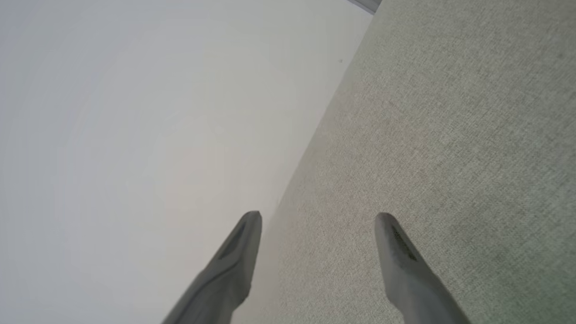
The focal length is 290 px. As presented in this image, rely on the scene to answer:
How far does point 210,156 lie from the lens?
65.8 cm

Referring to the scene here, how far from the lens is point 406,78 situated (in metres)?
0.225

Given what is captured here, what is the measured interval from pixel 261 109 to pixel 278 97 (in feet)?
0.140

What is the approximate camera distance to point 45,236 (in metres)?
0.697

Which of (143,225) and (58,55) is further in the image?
(143,225)

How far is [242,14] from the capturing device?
0.536 metres

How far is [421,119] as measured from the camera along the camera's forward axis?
19.3 centimetres

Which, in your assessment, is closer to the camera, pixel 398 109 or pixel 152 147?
pixel 398 109

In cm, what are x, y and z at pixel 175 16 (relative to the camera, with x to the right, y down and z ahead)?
(-19.5, -25.4, 52.5)

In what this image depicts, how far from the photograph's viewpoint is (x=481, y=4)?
0.573 feet

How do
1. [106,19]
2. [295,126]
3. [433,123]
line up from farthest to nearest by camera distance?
[295,126], [106,19], [433,123]

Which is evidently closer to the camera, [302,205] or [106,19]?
[302,205]

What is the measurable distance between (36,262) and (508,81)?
0.980m

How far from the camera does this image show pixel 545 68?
0.404 ft

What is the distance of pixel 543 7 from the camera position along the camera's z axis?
133mm

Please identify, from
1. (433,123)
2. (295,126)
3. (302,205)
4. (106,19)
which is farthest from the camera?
(295,126)

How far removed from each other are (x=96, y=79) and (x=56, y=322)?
734mm

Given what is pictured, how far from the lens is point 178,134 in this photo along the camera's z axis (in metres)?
0.626

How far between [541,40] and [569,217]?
0.290 ft

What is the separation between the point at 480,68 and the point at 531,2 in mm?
40

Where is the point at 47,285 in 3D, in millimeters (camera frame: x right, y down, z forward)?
(-617, 318, 769)

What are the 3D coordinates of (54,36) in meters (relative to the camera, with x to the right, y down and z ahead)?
(-0.390, -0.210, 0.509)

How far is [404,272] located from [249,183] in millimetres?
636
